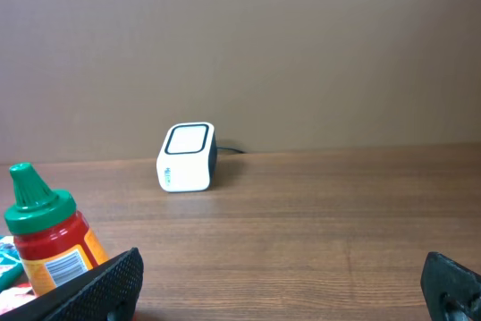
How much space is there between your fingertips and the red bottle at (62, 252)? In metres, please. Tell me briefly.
The red bottle at (62, 252) sits 0.198 m from the gripper's fingertips.

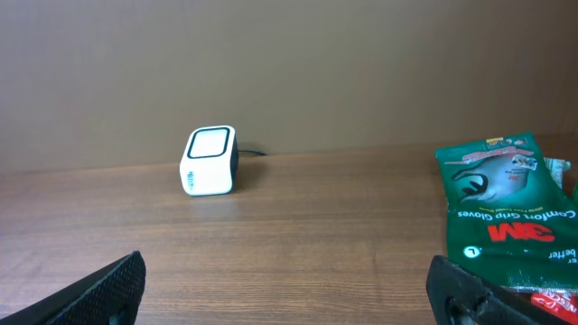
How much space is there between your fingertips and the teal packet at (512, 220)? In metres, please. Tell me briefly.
The teal packet at (512, 220) sits 0.368 m from the gripper's fingertips.

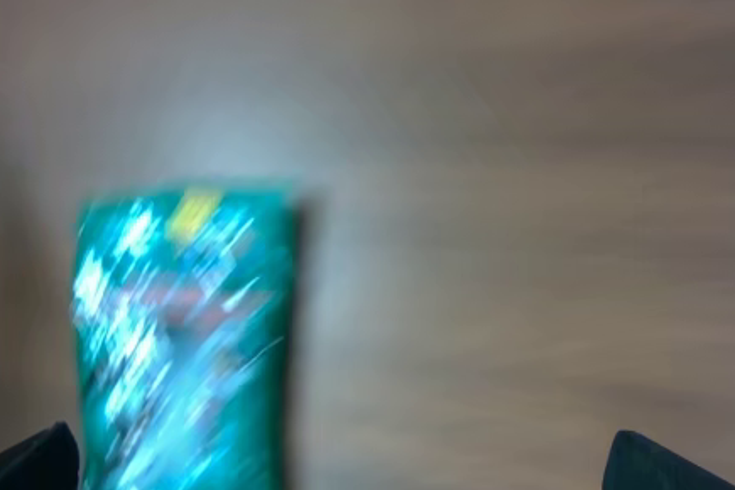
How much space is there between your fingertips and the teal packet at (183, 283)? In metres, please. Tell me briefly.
The teal packet at (183, 283) sits 0.213 m from the gripper's fingertips.

